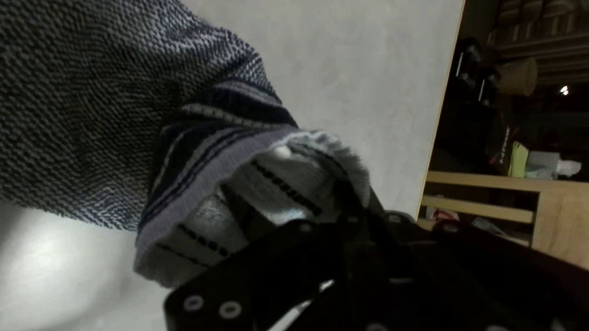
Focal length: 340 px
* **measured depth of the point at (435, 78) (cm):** 48
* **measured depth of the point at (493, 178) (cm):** 78
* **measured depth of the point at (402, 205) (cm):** 46
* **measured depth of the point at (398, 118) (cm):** 43
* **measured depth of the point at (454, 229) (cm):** 12
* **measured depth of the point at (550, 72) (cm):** 276
